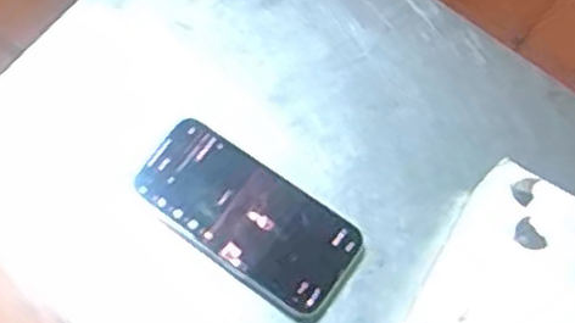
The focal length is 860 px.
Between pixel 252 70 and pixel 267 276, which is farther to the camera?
pixel 252 70

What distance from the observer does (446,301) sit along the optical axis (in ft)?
1.601

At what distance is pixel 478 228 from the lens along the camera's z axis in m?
0.509

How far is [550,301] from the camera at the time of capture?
1.626 ft

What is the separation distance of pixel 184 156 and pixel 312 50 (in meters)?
0.124

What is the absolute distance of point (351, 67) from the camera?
608 millimetres

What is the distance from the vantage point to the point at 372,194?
571 mm

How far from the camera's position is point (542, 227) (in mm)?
508

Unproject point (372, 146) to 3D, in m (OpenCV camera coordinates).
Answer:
(0.056, -0.010, 0.587)

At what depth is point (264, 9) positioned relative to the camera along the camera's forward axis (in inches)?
24.38

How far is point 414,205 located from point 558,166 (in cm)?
9.9

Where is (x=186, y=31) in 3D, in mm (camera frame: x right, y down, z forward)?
(-71, -92, 608)

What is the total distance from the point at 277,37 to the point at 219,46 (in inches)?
1.61

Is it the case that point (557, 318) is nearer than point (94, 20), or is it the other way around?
point (557, 318)

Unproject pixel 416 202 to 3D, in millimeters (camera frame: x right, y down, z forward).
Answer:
(84, 27, 572)

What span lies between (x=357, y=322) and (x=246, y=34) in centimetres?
21.5

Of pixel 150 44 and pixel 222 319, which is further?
pixel 150 44

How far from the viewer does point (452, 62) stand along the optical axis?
618 mm

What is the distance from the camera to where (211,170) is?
553 millimetres

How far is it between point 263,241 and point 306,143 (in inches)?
3.31

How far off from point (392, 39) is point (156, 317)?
25.5 centimetres

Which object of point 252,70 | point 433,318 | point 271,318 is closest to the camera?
point 433,318

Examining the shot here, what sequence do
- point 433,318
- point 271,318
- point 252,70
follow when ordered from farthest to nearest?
point 252,70
point 271,318
point 433,318
